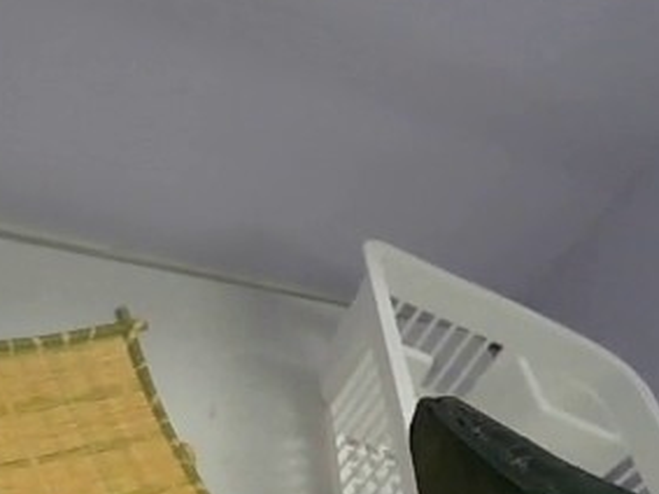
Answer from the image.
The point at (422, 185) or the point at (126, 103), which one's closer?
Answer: The point at (126, 103).
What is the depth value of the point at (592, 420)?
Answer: Approx. 34.2 inches.
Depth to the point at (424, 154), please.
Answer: Approx. 38.5 inches.
